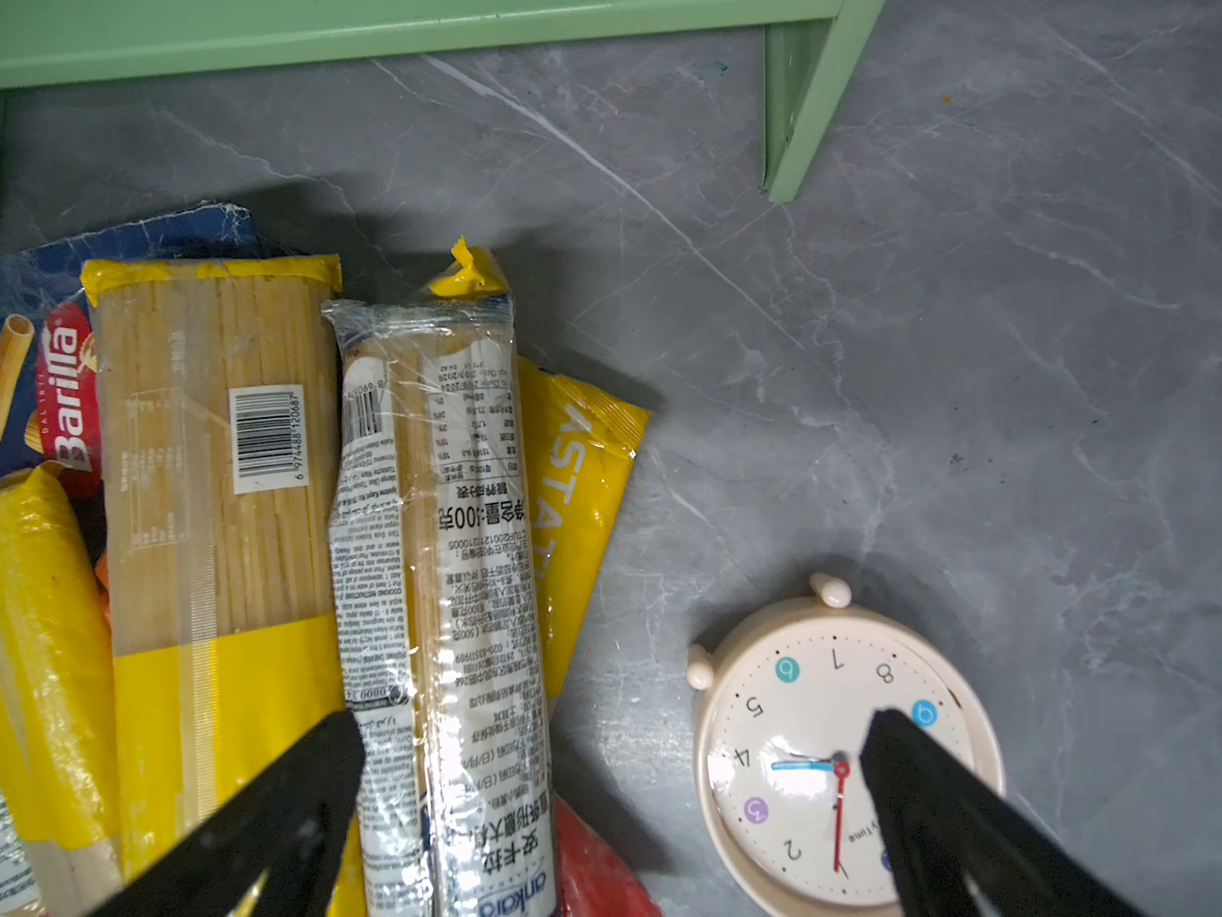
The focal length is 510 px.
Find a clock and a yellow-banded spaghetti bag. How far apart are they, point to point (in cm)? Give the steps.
Clock: at (818, 663), depth ≈ 22.4 cm
Yellow-banded spaghetti bag: at (217, 361), depth ≈ 19.6 cm
Gap in the image plane ≈ 26.9 cm
Depth gap = 22.4 - 19.6 = 2.8 cm
Total distance = √(gap in the image plane² + depth gap²) = √(26.9² + 2.8²) = 27.0 cm
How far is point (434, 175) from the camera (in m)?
0.29
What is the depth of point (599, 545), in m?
0.25
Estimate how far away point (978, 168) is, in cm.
26.2
